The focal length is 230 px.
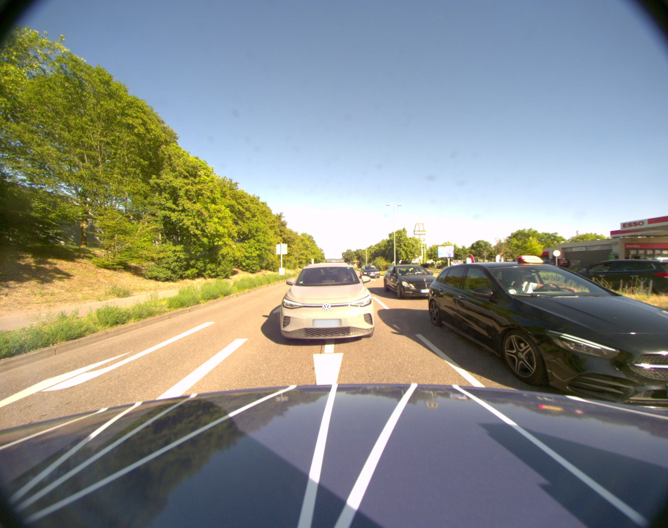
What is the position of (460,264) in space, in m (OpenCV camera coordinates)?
(33.51, -0.66, 62.96)

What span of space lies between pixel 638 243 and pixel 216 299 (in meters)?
55.8

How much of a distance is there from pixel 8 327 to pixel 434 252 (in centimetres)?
8207

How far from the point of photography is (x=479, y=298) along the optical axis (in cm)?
437

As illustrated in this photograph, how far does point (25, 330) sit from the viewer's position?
5.95m

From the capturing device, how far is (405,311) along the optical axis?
8098mm

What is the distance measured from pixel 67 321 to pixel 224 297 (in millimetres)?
5338

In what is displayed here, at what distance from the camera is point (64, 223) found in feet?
36.2

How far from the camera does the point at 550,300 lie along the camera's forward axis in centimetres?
420

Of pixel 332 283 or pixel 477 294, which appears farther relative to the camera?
pixel 332 283

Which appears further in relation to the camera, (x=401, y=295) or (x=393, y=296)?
(x=393, y=296)

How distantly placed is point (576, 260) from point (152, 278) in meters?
59.3

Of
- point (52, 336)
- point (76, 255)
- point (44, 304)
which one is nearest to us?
point (52, 336)

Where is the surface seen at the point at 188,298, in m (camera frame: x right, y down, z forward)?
(-5.64, 1.21, 9.01)

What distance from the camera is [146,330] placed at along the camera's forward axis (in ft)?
21.9

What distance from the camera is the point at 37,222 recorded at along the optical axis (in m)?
10.2

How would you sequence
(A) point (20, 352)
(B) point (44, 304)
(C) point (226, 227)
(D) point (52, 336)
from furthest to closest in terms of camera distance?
1. (C) point (226, 227)
2. (B) point (44, 304)
3. (D) point (52, 336)
4. (A) point (20, 352)

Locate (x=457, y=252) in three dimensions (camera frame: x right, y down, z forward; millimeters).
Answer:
(33372, -3763, 63923)

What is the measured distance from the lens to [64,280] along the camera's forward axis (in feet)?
34.0

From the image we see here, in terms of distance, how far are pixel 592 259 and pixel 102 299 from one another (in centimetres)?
5902

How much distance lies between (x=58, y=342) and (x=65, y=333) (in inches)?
13.9

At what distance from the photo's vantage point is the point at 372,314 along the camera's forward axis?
450 centimetres

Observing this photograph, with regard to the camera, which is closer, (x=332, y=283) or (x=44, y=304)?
(x=332, y=283)
